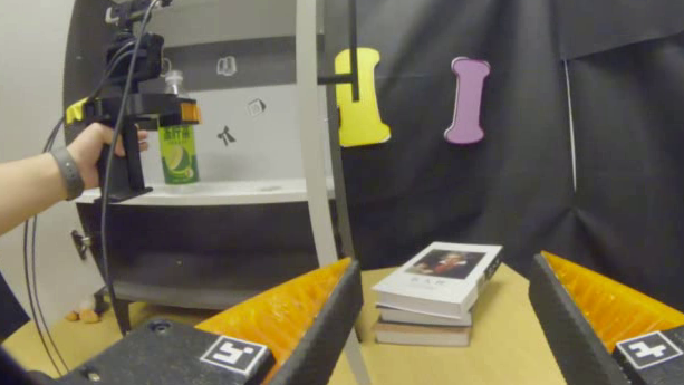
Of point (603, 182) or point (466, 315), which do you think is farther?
point (603, 182)

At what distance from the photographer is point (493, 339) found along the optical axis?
2.004ft

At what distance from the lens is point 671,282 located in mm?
637

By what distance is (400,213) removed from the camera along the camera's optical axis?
3.438 feet

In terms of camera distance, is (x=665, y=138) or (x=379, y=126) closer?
(x=665, y=138)

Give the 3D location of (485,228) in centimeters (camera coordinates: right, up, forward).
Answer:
(44.8, -14.2, 107.3)

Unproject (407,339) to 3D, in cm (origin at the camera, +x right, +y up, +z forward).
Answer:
(11.1, -34.5, 66.9)

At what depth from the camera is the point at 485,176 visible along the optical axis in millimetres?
1024

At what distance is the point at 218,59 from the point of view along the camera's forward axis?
0.717m

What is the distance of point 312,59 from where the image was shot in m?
0.254

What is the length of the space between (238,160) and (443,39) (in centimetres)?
68.3

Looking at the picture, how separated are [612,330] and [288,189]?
509mm

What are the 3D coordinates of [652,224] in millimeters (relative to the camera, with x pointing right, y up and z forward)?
(803, -152, 694)

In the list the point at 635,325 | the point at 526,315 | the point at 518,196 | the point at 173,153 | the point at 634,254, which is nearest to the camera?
the point at 635,325

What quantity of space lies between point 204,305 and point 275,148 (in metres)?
0.404

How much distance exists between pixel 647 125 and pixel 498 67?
0.495m

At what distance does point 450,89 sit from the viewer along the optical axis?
3.121 feet

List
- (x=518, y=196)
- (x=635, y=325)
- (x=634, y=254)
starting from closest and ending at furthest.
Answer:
(x=635, y=325) → (x=634, y=254) → (x=518, y=196)

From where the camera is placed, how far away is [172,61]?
28.04 inches

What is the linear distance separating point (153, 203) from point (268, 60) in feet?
1.375

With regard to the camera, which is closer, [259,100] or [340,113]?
[259,100]

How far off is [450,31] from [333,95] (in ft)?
2.104

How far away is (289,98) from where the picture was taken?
0.749m
